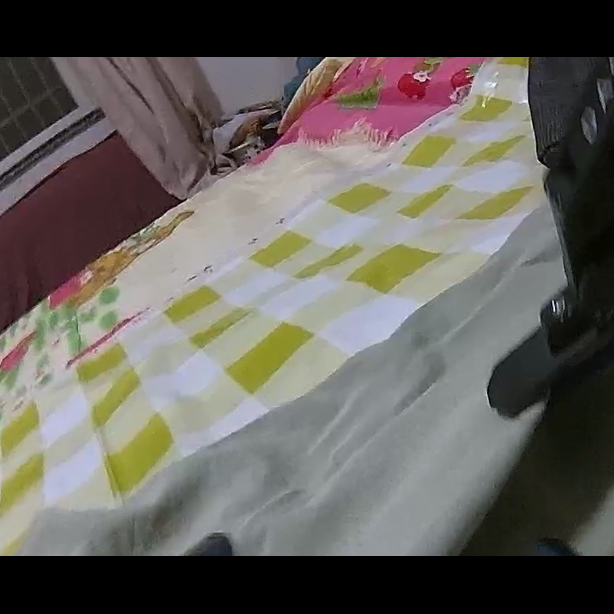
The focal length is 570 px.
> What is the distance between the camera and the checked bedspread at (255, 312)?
About 449 mm
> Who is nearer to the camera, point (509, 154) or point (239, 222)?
Point (509, 154)
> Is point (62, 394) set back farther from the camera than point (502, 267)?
Yep
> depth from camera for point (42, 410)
About 516 mm
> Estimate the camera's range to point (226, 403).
About 340 mm
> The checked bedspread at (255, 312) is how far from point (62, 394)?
About 227 mm
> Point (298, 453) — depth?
About 253 mm
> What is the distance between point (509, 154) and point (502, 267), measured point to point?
About 271 mm
